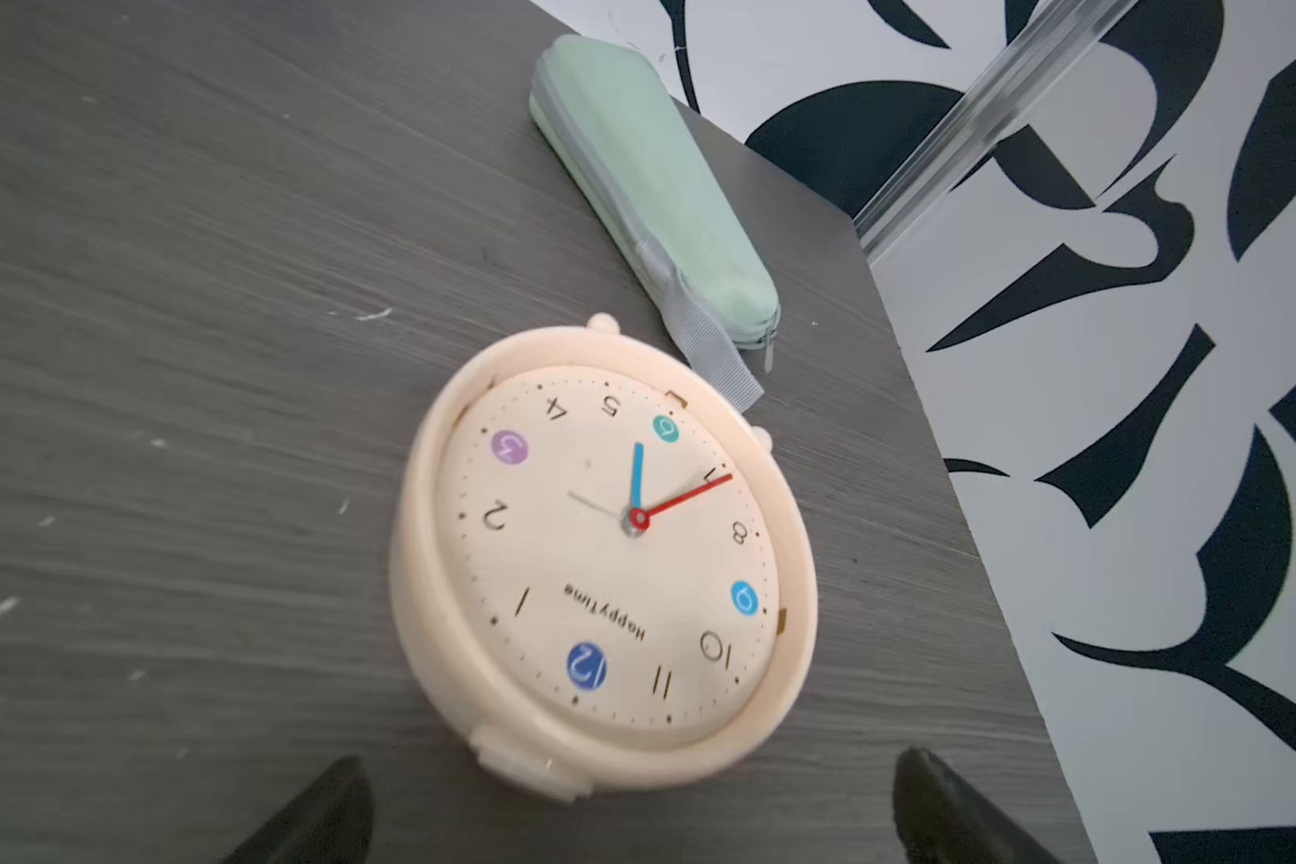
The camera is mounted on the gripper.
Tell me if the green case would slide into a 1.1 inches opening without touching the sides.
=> No
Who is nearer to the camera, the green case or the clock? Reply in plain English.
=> Going with the clock.
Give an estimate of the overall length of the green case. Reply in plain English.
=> around 6.7 inches
